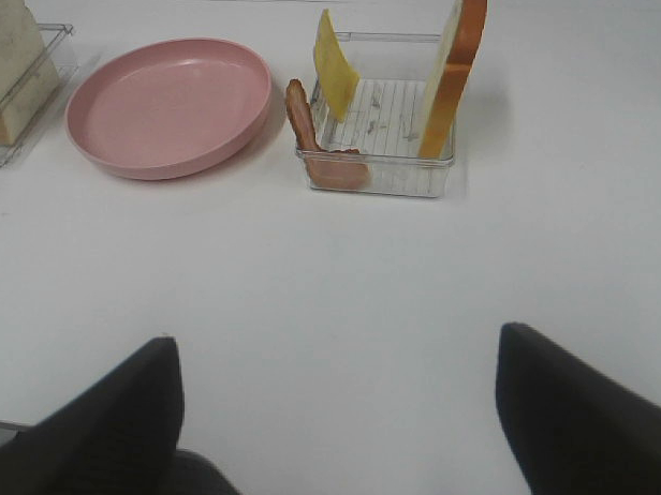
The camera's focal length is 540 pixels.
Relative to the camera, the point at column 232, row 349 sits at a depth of 15 in.
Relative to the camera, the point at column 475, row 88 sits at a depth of 22 in.
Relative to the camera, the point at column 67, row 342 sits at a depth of 16 in.
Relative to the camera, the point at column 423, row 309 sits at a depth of 16 in.
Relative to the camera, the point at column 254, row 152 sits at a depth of 20 in.
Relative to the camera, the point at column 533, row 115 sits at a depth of 21 in.
